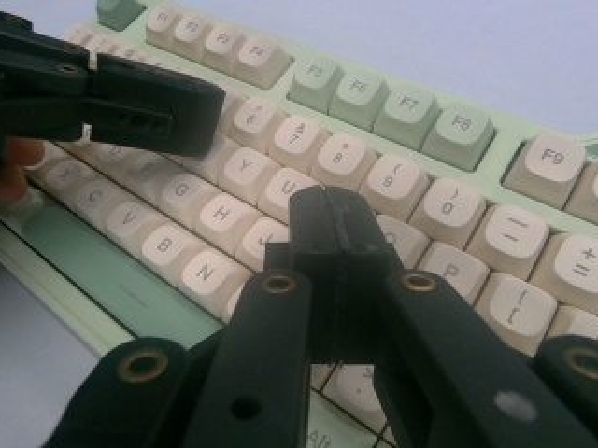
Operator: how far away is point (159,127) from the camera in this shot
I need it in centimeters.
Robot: 12.4
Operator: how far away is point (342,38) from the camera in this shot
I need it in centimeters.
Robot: 22.1
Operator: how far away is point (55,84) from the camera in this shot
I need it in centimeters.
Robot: 10.5
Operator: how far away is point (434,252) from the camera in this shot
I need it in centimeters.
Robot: 11.7
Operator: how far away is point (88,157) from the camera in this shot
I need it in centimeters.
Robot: 16.0
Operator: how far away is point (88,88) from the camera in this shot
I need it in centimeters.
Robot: 11.6
